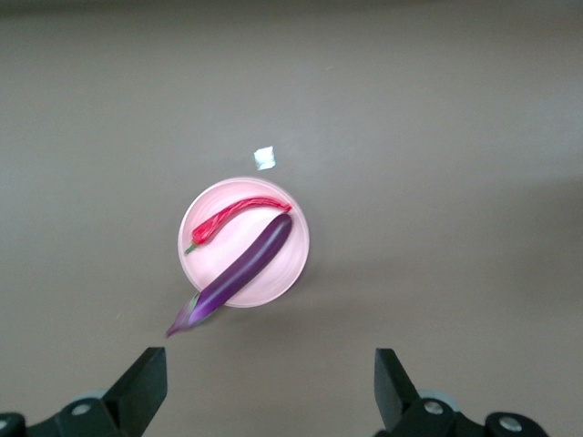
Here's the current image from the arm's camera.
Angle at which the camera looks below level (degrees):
88
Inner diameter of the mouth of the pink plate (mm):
187
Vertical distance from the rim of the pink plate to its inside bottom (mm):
19
